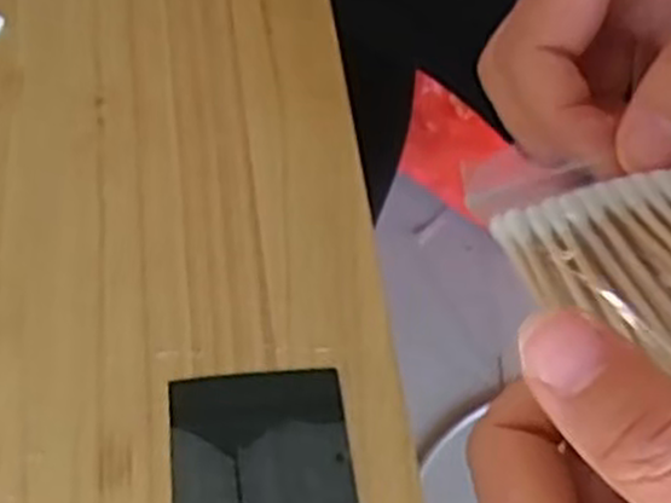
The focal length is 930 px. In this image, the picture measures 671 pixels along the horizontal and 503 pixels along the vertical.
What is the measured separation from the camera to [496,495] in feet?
0.631

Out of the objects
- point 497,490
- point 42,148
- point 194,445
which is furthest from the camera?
point 42,148

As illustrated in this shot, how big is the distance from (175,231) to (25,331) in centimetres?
6.6

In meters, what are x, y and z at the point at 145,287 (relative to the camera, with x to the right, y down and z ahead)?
(-0.069, 0.013, 0.335)

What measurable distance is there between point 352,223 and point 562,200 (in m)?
0.147

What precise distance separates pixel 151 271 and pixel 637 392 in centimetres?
21.8

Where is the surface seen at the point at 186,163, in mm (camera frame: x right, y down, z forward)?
(-58, -34, 359)

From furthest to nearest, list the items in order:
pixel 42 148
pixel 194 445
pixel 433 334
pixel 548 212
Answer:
pixel 433 334
pixel 42 148
pixel 194 445
pixel 548 212

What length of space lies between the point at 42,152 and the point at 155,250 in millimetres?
60

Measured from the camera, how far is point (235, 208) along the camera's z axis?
1.157 ft

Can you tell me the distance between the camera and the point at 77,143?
35.5 centimetres

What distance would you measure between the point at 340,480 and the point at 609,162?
14.8cm

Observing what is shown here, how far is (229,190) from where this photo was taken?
0.356 metres

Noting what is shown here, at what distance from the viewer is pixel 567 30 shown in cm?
23.0

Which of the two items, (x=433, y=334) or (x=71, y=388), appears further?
(x=433, y=334)

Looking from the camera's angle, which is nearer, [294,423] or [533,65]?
[533,65]

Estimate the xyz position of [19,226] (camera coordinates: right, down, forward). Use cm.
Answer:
(-11.7, -0.9, 33.6)

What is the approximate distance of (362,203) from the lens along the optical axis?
0.359m

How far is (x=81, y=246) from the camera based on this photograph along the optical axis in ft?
1.107

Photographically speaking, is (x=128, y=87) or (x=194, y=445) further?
(x=128, y=87)

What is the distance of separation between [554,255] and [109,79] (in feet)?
0.735

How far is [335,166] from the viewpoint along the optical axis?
0.362 metres

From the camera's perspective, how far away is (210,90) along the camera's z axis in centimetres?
37.4
